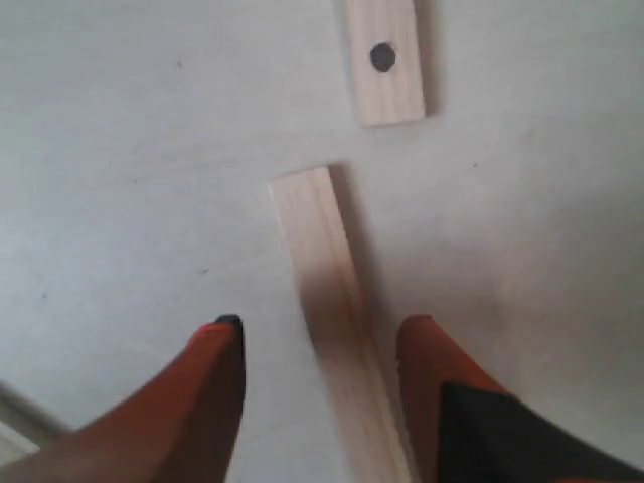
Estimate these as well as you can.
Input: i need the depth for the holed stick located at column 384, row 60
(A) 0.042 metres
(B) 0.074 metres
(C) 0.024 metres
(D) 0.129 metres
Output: D
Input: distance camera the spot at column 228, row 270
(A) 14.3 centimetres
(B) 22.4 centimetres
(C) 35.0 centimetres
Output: A
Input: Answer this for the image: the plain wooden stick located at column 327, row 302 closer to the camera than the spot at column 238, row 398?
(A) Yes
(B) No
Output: B
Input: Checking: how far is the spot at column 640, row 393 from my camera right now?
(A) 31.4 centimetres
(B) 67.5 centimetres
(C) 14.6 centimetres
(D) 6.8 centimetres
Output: C
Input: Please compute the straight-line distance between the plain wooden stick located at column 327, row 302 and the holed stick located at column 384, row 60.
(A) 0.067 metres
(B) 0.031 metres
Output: A
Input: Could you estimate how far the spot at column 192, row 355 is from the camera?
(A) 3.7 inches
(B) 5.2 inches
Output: A
